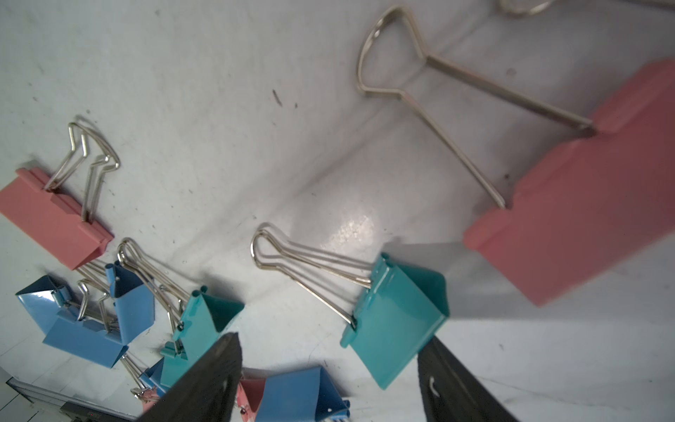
- If the teal binder clip at pixel <402, 311> is nudged a bit to the right in the camera view, does the horizontal gap between it and the blue clip at pixel <134, 299> shrink?
- No
- Which way in the image should the blue clip at pixel <134, 299> be dragged so it ends up nearer the teal binder clip at pixel <402, 311>, left or right?
- Right
- Suppose the teal binder clip at pixel <402, 311> were placed in the blue clip at pixel <134, 299>'s spot. Would it appear smaller in the camera image than it does now?
- Yes
- Which of the teal binder clip at pixel <402, 311> or the blue clip at pixel <134, 299> could the wrist camera touch with a shorter straight move?
- The teal binder clip
